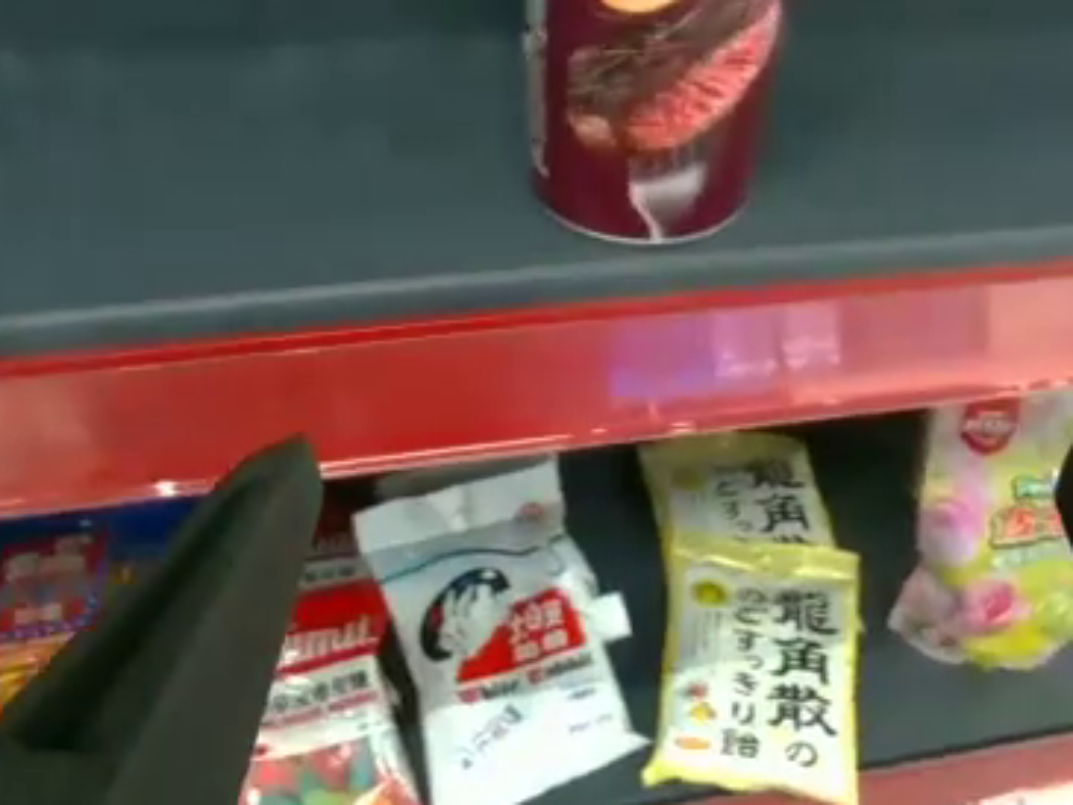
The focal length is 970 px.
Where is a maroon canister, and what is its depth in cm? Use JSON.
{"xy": [659, 95], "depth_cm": 23.8}
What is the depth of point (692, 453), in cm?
74.9
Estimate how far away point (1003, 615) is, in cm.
63.5
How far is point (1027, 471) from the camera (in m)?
0.580
